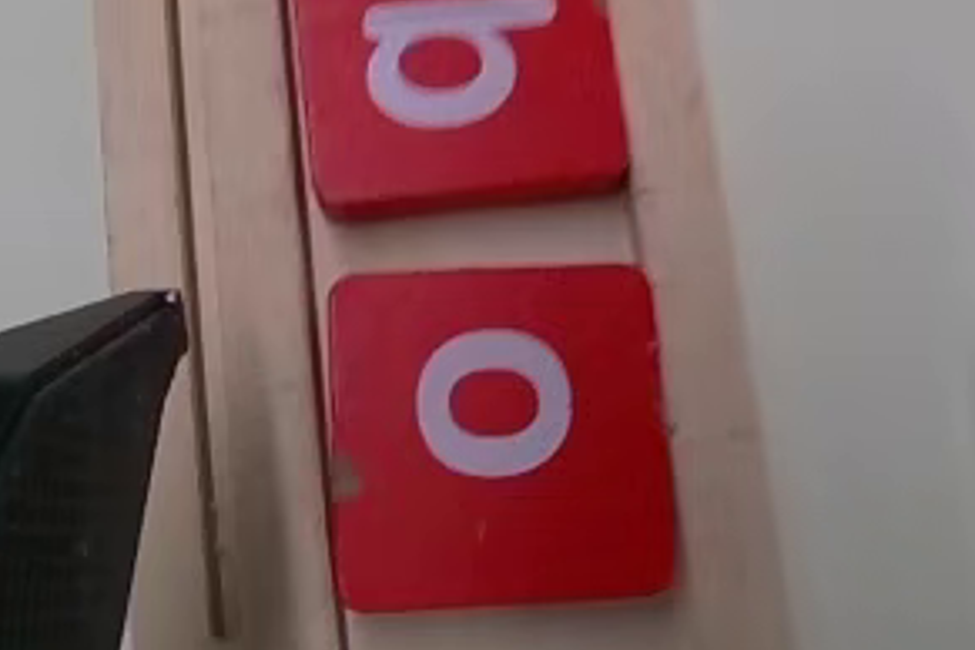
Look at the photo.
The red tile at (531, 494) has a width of 3.0 cm.
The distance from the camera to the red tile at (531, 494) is 12.1 cm.
